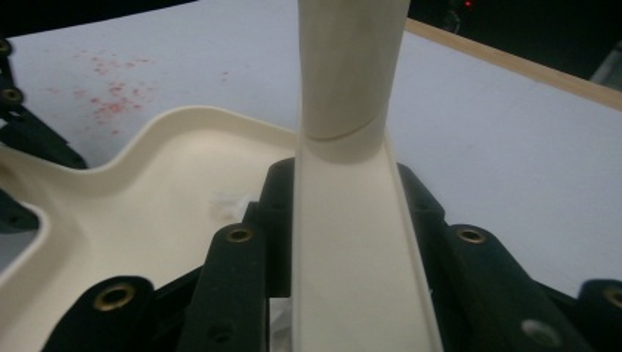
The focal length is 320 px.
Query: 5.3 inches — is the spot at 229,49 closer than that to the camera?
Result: No
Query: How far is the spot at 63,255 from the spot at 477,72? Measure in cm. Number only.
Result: 36.1
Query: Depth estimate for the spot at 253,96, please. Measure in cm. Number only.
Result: 26.7
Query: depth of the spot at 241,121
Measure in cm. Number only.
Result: 21.5
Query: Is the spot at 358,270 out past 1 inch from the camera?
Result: Yes
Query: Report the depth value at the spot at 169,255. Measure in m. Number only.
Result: 0.159
